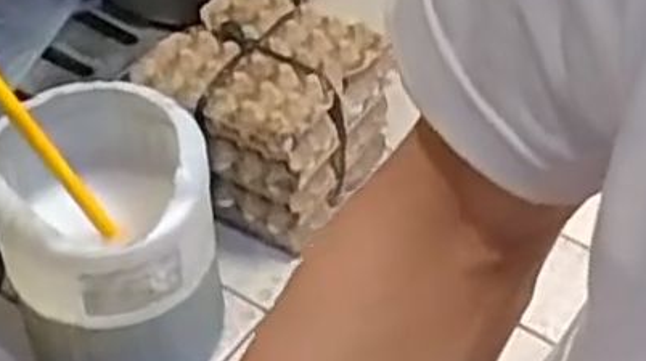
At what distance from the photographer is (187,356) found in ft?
4.546

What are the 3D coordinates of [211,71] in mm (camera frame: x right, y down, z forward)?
(-158, -154, 1465)

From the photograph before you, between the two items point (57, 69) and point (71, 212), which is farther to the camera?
point (57, 69)

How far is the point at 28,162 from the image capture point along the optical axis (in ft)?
4.376

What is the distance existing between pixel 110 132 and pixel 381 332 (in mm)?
1028

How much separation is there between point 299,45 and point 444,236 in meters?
1.161

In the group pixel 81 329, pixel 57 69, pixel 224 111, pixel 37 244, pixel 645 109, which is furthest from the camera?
pixel 57 69

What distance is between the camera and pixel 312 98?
4.664ft

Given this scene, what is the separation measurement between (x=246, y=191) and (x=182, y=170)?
0.294 meters

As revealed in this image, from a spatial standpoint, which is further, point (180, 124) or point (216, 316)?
point (216, 316)

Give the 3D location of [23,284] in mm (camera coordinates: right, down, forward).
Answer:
(-344, 120, 1196)

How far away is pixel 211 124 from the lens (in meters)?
1.462

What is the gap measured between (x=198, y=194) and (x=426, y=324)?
0.893 metres

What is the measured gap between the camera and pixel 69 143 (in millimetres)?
1341

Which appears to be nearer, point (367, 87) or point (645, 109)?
point (645, 109)

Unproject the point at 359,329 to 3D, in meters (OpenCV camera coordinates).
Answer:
(0.013, 0.054, 0.366)

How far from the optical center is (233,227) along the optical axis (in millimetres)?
1533

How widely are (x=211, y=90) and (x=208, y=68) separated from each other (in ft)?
0.116

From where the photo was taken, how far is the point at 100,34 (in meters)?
1.646

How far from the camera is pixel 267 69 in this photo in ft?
4.753

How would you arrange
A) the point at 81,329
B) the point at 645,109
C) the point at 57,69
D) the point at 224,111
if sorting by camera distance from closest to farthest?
the point at 645,109
the point at 81,329
the point at 224,111
the point at 57,69

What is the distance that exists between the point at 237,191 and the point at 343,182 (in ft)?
0.540

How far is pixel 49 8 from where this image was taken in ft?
5.329
